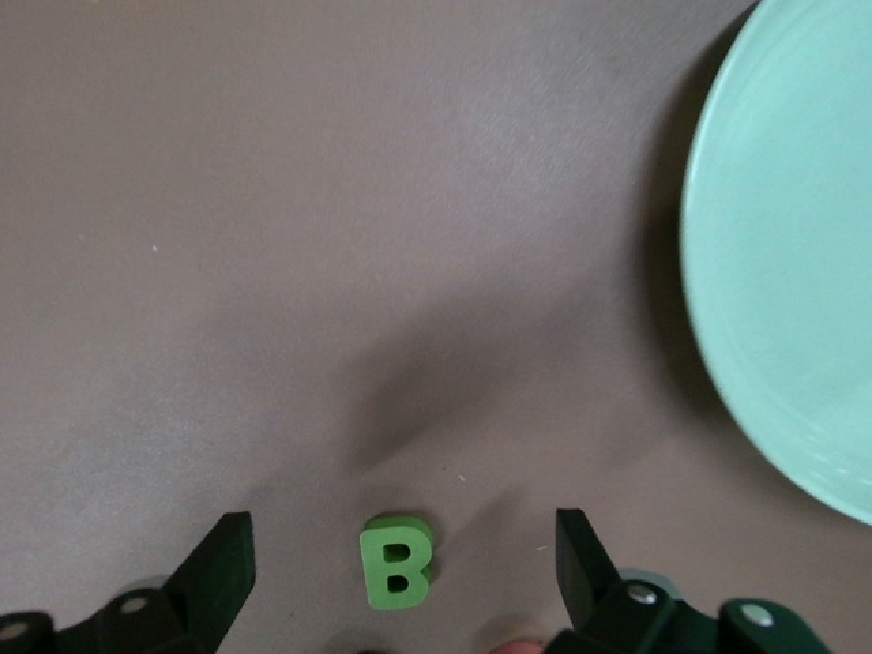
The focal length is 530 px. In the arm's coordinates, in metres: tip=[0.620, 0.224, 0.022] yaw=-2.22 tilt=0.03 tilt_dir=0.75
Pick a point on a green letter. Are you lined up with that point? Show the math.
Green letter: at (395, 544)
Spot straight below the gripper: (410, 487)
Offset right in the picture: about -0.006 m
Offset up in the picture: about -0.021 m
Picture right, in the arm's axes = (cos(yaw), sin(yaw)) = (cos(-2.22), sin(-2.22)) = (-0.605, -0.797)
Picture up, in the arm's axes = (-sin(yaw), cos(yaw)) = (0.797, -0.605)
Move = offset right * picture right + offset up * picture up = -0.006 * (-0.605, -0.797) + (-0.021) * (0.797, -0.605) = (-0.013, 0.017) m
Goal = tip + move = (0.620, 0.224) + (-0.013, 0.017) = (0.607, 0.241) m
Distance to move = sqrt((-0.013)^2 + 0.017^2) = 0.021 m
Lined up (within 0.02 m)? 0.021 >= 0.02, so no
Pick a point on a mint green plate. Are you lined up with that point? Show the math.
Mint green plate: at (777, 221)
Spot straight below the gripper: (410, 487)
Offset right in the picture: about 0.123 m
Offset up in the picture: about 0.092 m
Picture right, in the arm's axes = (cos(yaw), sin(yaw)) = (cos(-2.22), sin(-2.22)) = (-0.605, -0.797)
Picture up, in the arm's axes = (-sin(yaw), cos(yaw)) = (0.797, -0.605)
Move = offset right * picture right + offset up * picture up = 0.123 * (-0.605, -0.797) + 0.092 * (0.797, -0.605) = (-0.001, -0.154) m
Goal = tip + move = (0.620, 0.224) + (-0.001, -0.154) = (0.619, 0.070) m
Distance to move = sqrt((-0.001)^2 + (-0.154)^2) = 0.154 m
Lined up (within 0.02 m)? 0.154 >= 0.02, so no
